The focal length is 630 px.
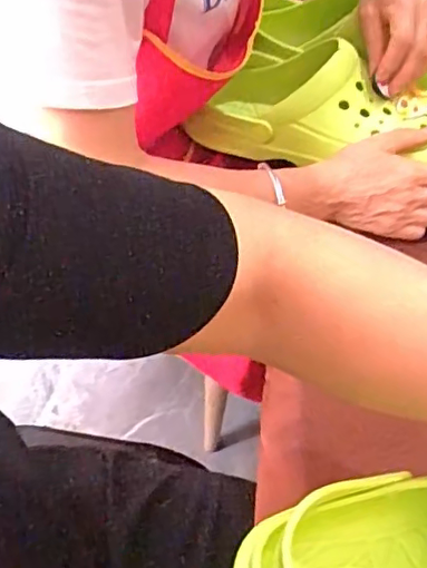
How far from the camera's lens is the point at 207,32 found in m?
0.523

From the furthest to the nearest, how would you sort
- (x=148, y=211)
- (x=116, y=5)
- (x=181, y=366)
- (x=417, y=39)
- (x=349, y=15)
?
(x=181, y=366) > (x=349, y=15) > (x=417, y=39) > (x=116, y=5) > (x=148, y=211)

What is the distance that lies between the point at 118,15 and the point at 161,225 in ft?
0.614

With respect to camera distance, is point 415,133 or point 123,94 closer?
point 123,94

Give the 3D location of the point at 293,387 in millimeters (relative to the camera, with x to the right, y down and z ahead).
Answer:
(59, 75, 464)

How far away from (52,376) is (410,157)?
83.6 cm

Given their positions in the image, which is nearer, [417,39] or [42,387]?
[417,39]

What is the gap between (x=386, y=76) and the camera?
555 millimetres

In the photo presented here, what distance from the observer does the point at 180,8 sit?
47.3 cm

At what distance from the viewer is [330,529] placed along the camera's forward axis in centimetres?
38.6

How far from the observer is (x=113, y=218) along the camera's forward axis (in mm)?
271

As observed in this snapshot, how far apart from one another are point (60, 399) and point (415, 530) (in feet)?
2.847

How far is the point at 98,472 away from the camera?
494mm

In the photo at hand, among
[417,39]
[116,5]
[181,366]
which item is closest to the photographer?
[116,5]

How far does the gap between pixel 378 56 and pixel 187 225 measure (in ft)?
1.189

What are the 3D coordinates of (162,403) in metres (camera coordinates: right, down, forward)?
(-0.091, 0.214, 1.151)

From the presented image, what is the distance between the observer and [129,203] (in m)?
0.272

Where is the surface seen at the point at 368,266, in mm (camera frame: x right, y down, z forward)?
(75, -8, 305)

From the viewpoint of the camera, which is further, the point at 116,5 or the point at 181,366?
the point at 181,366

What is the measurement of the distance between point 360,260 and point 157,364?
89.5 cm

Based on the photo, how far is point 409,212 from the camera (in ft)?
1.751

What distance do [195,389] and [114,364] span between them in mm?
155

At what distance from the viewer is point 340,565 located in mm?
376
